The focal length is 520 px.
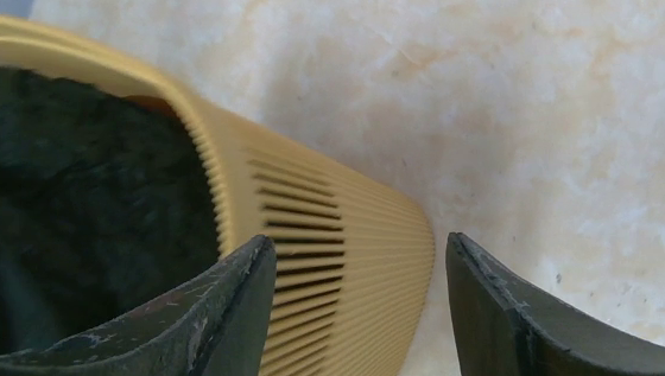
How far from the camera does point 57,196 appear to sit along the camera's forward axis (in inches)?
8.66

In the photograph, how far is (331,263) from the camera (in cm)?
23.5

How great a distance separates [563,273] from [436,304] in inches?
4.14

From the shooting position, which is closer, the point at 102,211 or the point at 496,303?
the point at 496,303

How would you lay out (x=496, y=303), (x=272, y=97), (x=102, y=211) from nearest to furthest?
(x=496, y=303)
(x=102, y=211)
(x=272, y=97)

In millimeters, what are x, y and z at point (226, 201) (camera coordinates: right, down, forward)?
(-33, 4, 164)

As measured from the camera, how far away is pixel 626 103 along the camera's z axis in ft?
1.223

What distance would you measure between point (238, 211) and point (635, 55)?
0.351 metres

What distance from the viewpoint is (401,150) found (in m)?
0.454

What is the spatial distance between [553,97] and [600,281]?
14.7 cm

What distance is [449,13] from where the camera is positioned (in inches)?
17.55

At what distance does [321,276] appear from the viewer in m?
0.225

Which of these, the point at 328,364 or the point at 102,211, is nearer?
the point at 102,211

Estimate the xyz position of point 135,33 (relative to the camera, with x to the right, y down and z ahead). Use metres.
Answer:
(-0.232, -0.184, 0.623)

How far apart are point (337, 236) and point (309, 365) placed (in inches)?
2.28

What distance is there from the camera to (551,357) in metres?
0.066

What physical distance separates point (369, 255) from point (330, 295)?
51 millimetres

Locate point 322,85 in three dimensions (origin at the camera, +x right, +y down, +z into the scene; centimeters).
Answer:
(-0.9, -9.9, 49.7)

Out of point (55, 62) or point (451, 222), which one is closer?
point (55, 62)

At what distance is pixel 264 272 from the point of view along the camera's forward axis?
5.30 inches

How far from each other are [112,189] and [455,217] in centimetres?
27.9

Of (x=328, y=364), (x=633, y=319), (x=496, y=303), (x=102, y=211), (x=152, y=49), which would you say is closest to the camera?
(x=496, y=303)

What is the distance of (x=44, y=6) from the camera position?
70.8 cm
